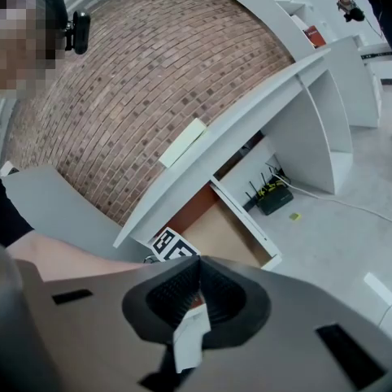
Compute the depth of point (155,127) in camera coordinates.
The camera sees point (155,127) at a depth of 72.0 cm.
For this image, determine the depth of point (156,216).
The range from the camera to point (156,216) is 33.8 cm.
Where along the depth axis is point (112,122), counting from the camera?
The scene depth at point (112,122) is 65.9 cm.
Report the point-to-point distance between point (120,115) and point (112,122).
The real-world distance between point (120,115) and point (112,122) is approximately 7.3 cm.
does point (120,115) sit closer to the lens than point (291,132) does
No.
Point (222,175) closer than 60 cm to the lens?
No.
